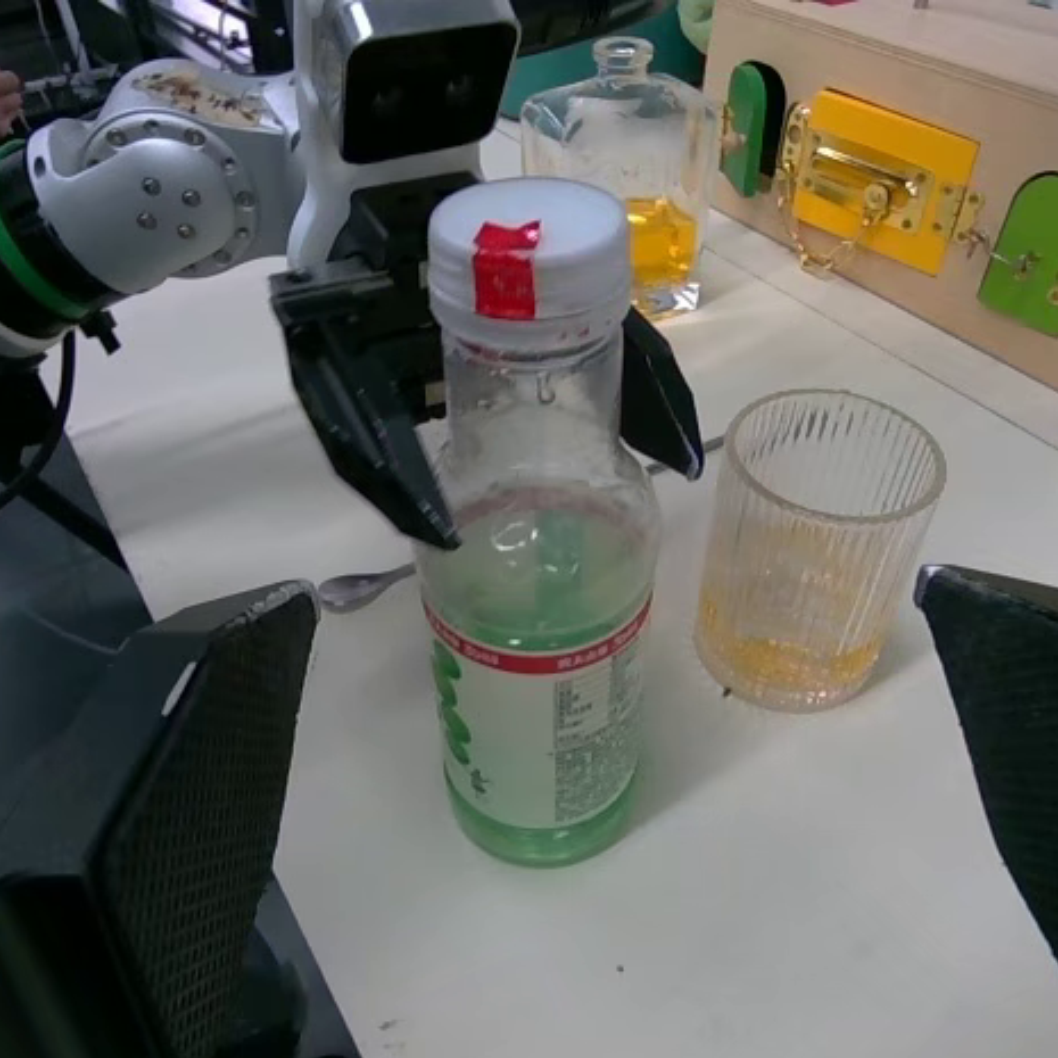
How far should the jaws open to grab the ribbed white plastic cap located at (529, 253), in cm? 3.7 cm
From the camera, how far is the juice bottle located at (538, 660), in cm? 21.4 cm
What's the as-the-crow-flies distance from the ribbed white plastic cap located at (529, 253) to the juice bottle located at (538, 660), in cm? 9.8 cm
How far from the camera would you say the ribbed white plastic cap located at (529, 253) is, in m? 0.156 m
